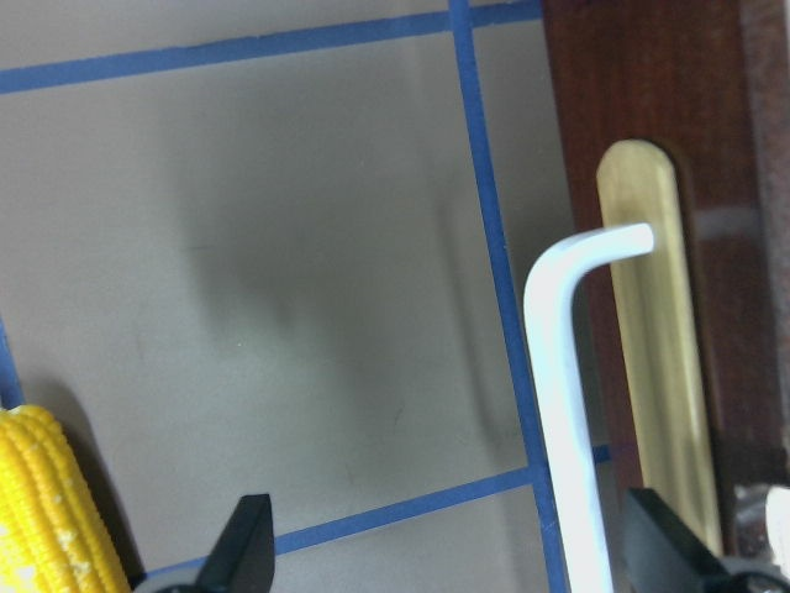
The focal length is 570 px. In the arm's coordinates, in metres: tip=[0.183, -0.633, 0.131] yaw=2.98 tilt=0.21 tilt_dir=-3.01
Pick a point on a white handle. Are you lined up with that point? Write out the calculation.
White handle: at (558, 271)
Spot straight below the gripper: (371, 398)
Offset right in the picture ≈ 0.023 m
Offset up in the picture ≈ 0.065 m
Picture right, in the arm's axes = (cos(yaw), sin(yaw)) = (cos(2.98), sin(2.98)) = (-0.987, 0.161)
Picture up, in the arm's axes = (-sin(yaw), cos(yaw)) = (-0.161, -0.987)
Move = offset right × picture right + offset up × picture up = 0.023 × (-0.987, 0.161) + 0.065 × (-0.161, -0.987) = (-0.033, -0.060) m
New position = tip + move = (0.183, -0.633) + (-0.033, -0.060) = (0.150, -0.693) m
Distance to move = √((-0.033)² + (-0.060)²) = 0.068 m
Lined up (within 0.02 m)? 0.068 ≥ 0.02, so no
